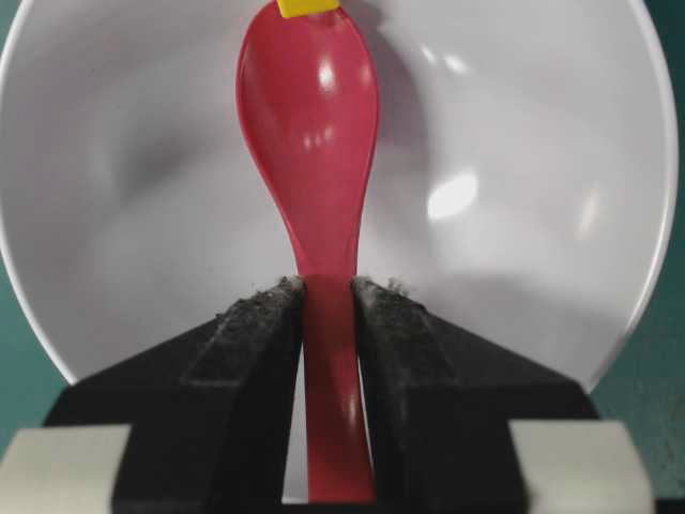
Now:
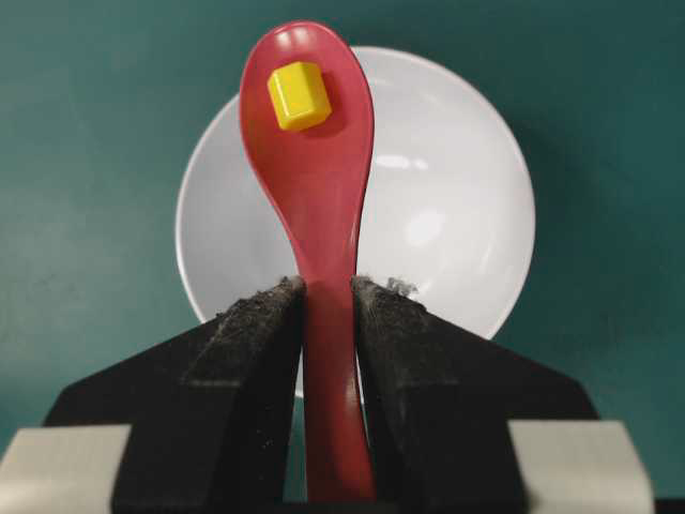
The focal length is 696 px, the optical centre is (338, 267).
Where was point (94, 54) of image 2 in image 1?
out of view
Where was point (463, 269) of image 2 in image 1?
[515, 228]
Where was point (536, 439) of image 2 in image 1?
on the gripper
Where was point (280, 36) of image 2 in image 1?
out of view
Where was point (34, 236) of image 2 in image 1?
out of view
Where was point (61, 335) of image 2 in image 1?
out of view
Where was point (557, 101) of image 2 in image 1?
out of view
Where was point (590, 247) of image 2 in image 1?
out of view
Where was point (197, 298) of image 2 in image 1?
[47, 312]
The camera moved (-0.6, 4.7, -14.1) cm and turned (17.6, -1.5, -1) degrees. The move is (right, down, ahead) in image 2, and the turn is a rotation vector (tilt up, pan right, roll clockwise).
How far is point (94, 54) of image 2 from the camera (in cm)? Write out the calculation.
Match in image 1: out of view, so can't triangulate
Estimated depth: about 39.3 cm
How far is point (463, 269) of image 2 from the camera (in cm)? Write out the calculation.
Match in image 1: (515, 228)
Lens distortion: small
Corrected for the turn = (515, 228) rotated by (-17.6, 1.5, 1) degrees = (539, 450)
Disparity in y = 450 - 269 = 181 px
Pixels from centre = 450 - 267 = 183 px
Depth = (focal length * move down - pixels from centre * move ahead) / disparity = (696 * 4.7 - 183 * (-14.1)) / 181 = (3271.2 - (-2580.3)) / 181 = 5851.5 / 181 = 32.3 cm
